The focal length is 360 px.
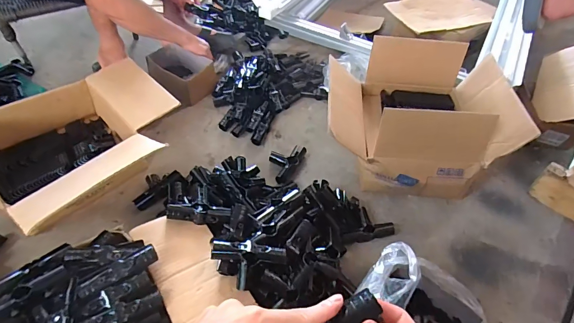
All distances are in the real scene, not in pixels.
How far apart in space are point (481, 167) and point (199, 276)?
72.7 cm

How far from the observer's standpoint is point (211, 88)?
1.227 meters

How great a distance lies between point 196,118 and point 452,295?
87.3cm

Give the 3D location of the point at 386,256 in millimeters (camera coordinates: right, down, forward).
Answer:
(202, 194, 729)

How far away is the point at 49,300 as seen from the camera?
58.3 centimetres

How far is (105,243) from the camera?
2.197 feet

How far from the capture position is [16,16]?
3.632ft

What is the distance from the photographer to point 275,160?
100.1 cm

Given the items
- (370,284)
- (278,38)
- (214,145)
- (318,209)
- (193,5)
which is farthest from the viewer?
(278,38)

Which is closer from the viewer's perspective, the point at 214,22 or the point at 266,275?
the point at 266,275

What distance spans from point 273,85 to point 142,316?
78.9cm

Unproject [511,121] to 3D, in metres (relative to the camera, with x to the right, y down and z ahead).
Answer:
(0.532, -0.094, 0.847)

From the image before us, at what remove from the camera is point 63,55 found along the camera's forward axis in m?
1.371

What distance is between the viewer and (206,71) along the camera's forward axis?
1.208 m

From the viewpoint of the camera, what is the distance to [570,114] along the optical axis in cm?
106.9

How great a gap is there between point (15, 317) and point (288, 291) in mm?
433

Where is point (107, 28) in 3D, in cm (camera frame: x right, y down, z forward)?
(-55.4, -41.0, 110.4)

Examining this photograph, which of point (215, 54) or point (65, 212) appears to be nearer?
point (65, 212)

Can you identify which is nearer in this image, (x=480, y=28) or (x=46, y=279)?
(x=46, y=279)

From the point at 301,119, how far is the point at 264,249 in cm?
60.4

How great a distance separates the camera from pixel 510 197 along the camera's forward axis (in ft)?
3.275

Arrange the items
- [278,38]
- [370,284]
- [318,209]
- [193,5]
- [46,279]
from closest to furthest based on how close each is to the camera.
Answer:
1. [46,279]
2. [370,284]
3. [318,209]
4. [193,5]
5. [278,38]

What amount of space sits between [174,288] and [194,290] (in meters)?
0.035
